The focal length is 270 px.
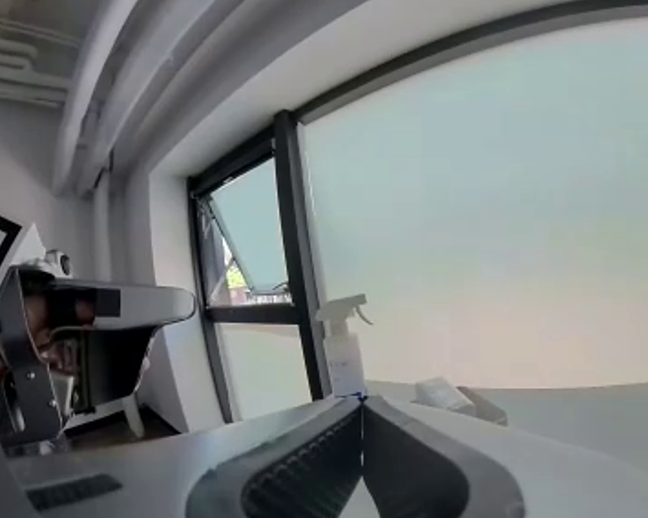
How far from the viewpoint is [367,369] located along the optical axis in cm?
107.5

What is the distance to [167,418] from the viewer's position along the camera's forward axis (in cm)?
179.4

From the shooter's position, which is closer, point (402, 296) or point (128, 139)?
point (402, 296)

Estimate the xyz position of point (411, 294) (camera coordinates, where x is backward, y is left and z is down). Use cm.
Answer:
(-93.1, -30.6, 12.5)

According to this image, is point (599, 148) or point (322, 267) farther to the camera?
point (322, 267)

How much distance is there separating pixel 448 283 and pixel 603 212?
1.701 feet

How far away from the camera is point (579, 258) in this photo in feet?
1.907

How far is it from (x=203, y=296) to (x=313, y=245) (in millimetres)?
952

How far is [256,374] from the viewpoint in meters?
1.531

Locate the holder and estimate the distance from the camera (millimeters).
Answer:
(446, 398), 333 millimeters

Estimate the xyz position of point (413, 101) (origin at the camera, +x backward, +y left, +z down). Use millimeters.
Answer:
(-872, -301, -563)

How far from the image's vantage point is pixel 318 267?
1.171 meters

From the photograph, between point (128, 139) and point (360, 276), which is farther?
point (128, 139)

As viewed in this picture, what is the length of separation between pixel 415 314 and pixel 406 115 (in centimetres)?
71.2

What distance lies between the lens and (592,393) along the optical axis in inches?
13.11

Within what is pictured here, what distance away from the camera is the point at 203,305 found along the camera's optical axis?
67.58 inches

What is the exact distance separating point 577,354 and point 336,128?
118.8 centimetres

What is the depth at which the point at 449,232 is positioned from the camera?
0.829 meters
